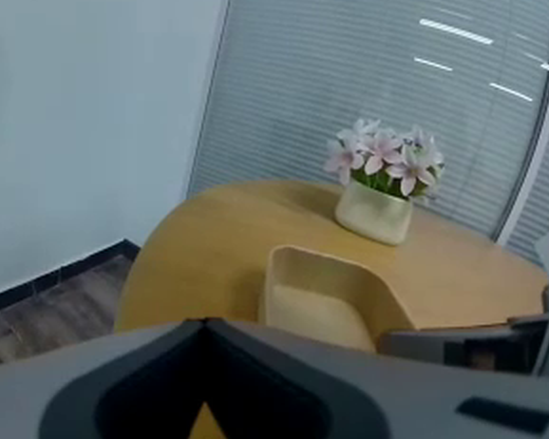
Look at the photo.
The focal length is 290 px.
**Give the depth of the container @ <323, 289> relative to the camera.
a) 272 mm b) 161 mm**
a)

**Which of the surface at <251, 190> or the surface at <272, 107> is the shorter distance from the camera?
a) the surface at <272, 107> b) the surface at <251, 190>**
b)

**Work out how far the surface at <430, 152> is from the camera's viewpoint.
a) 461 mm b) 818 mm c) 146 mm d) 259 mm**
a)

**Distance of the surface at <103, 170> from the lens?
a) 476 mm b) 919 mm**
b)

